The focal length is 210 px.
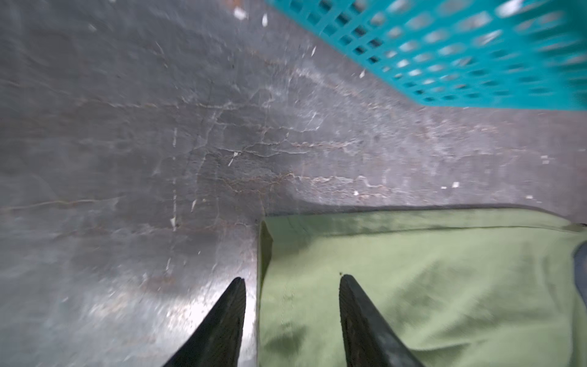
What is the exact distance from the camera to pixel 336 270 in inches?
5.77

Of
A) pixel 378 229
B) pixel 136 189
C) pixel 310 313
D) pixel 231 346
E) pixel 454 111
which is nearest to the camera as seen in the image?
pixel 231 346

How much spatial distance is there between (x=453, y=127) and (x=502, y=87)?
83mm

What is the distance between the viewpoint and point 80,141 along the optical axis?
0.313 feet

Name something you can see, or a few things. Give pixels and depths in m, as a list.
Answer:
- teal basket [460,63]: 0.108 m

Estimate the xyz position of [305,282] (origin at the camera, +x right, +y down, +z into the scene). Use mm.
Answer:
(9, 66, 138)

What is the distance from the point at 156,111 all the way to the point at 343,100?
116mm

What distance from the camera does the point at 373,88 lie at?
15.7 centimetres

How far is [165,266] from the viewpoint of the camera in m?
0.109

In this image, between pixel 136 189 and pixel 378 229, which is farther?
pixel 378 229

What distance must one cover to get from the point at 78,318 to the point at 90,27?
5.03 inches

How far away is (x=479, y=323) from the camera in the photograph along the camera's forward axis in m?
0.206

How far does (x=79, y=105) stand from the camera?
95 millimetres

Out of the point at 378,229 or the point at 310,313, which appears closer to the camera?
the point at 310,313

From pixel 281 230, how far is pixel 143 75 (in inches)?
4.29

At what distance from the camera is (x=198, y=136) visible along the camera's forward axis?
0.373ft

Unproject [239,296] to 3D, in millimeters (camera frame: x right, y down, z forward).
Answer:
(-22, 46, 84)

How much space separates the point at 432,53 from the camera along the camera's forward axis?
0.110 m
